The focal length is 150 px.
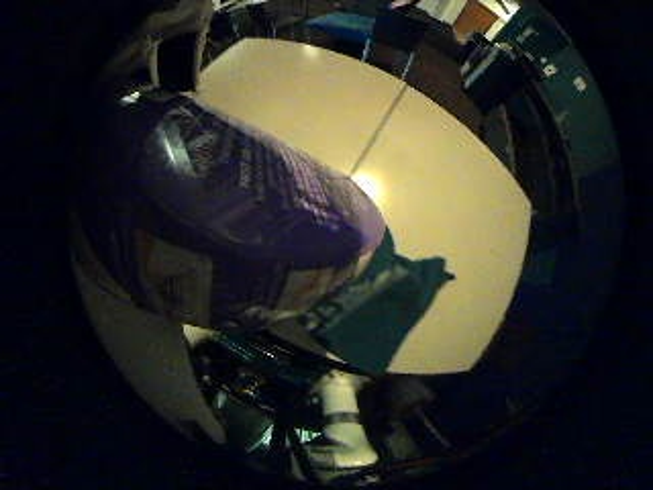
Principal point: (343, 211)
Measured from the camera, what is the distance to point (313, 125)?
14.01 inches

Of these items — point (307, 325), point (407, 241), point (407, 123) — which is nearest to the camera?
point (307, 325)

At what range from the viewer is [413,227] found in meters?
0.34

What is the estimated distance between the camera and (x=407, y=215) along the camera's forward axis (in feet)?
1.14

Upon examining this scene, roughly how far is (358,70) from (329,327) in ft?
2.43

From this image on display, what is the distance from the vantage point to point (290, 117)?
0.35 m

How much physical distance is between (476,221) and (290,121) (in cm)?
60.4

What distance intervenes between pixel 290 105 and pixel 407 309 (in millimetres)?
583

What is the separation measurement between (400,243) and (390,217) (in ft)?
0.22

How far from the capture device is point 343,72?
0.41 metres

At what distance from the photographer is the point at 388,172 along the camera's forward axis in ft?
1.19

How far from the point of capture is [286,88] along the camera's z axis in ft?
1.22

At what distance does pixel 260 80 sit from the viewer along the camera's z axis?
1.213 feet

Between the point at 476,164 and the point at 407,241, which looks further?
the point at 476,164

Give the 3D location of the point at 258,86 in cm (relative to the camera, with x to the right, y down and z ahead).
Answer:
(-28.8, -39.7, 36.5)

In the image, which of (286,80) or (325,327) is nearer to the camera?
(325,327)

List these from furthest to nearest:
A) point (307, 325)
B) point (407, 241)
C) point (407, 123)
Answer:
1. point (407, 123)
2. point (407, 241)
3. point (307, 325)

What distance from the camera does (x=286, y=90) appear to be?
370mm

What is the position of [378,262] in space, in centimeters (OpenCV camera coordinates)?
(5.2, 8.7, 23.2)

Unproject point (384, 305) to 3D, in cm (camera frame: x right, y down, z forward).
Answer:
(7.2, 18.1, 24.9)

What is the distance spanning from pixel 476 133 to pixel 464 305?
2.35 meters

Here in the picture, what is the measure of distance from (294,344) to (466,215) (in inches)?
22.06

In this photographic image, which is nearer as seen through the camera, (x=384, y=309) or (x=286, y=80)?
(x=384, y=309)
